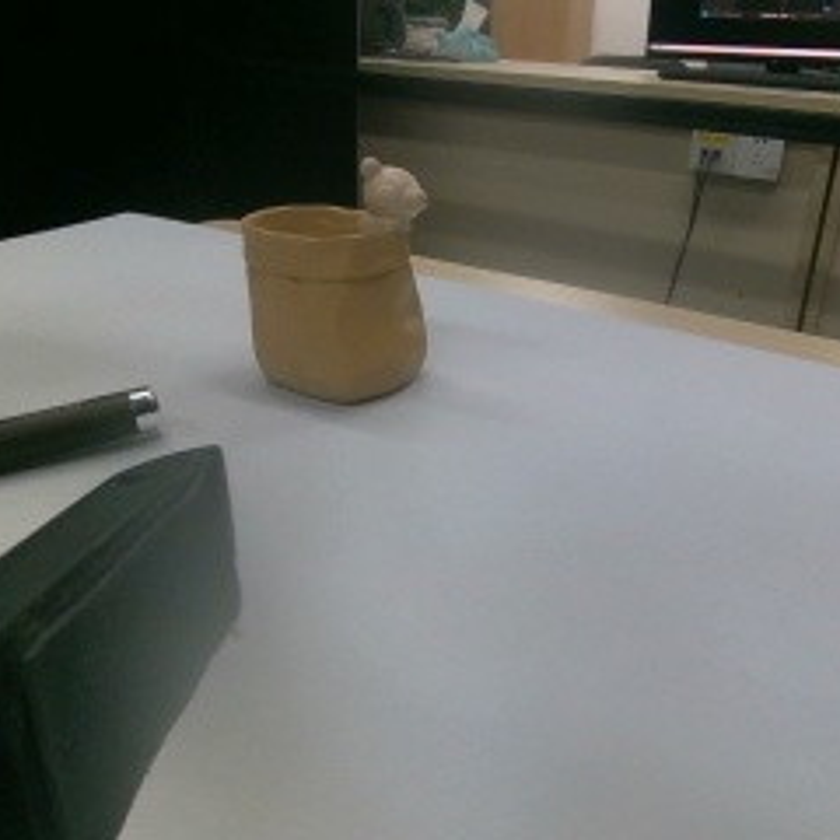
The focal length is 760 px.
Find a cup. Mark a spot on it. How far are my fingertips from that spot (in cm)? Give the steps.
Where the fingertips would meet: at (594, 477), depth ≈ 11.2 cm
Cup: at (330, 302), depth ≈ 33.4 cm
Ahead = object depth - fingertip depth = 33.4 - 11.2 = 22.2 cm
Right of the fingertips ≈ -9.8 cm
Down from the fingertips ≈ -6.0 cm
Total distance = sqrt(ahead^2 + right^2 + down^2) = sqrt(22.2^2 + (-9.8)^2 + (-6.0)^2) = 25.0 cm
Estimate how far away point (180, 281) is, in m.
0.50
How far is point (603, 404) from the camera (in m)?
0.37
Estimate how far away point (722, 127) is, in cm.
137.3
